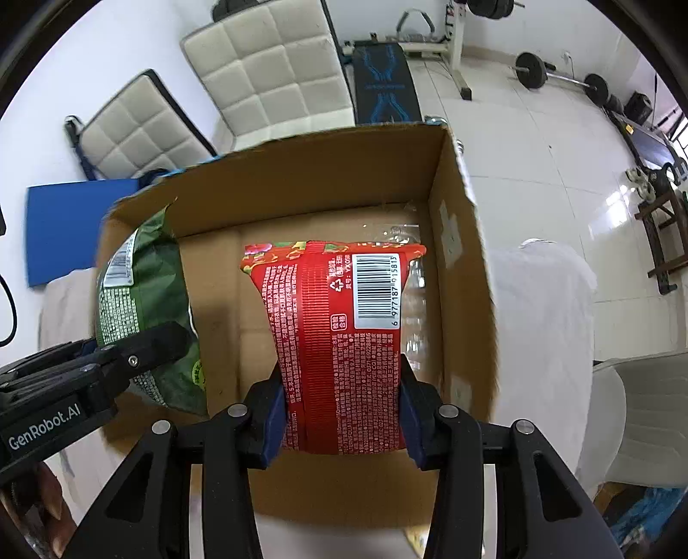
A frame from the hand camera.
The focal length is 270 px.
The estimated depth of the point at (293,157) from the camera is 16.9 centimeters.
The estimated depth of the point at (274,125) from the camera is 69.3 centimeters.
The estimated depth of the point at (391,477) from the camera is 20.0 centimeters.
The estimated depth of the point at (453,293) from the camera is 17.9 centimeters.
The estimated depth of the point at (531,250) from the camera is 22.2 centimeters.
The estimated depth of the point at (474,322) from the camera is 13.9 centimeters.
